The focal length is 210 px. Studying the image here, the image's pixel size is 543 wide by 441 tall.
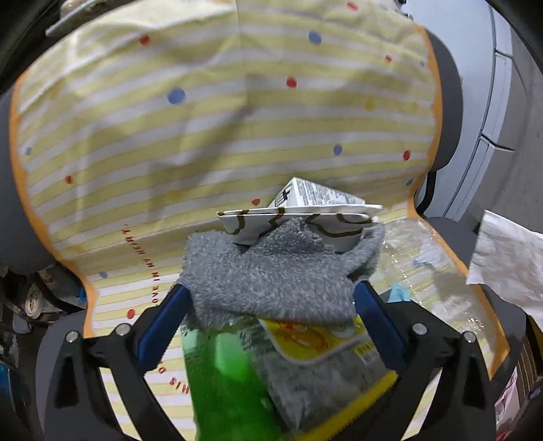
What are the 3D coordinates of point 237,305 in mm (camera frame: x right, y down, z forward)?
(-19, 43, 110)

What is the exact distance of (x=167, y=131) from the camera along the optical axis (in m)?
0.151

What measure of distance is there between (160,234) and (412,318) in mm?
240

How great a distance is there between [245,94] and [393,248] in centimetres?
25.6

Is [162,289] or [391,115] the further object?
[162,289]

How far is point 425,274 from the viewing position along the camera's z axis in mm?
235

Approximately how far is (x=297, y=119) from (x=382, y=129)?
0.375 ft

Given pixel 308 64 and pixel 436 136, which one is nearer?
pixel 308 64

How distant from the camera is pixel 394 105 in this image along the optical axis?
189mm

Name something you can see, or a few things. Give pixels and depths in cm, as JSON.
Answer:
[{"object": "green bottle", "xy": [227, 380], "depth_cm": 11.1}, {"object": "folded card", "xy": [259, 223], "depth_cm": 13.6}, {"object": "grey sock", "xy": [272, 270], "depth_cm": 12.6}, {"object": "yellow-edged packet", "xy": [325, 366], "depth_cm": 10.3}, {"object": "small carton", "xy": [315, 195], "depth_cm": 19.5}]

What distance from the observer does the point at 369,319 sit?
87 millimetres

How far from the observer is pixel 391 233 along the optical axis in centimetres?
26.7

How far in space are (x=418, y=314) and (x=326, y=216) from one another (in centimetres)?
8.5

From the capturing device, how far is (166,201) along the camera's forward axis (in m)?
0.192

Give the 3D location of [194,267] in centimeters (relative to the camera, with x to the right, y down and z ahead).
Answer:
(-4.8, 2.4, 12.3)

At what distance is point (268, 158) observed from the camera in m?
0.190

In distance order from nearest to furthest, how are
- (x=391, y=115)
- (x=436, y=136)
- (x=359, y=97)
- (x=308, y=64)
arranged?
(x=308, y=64) → (x=359, y=97) → (x=391, y=115) → (x=436, y=136)

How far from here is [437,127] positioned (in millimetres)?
219
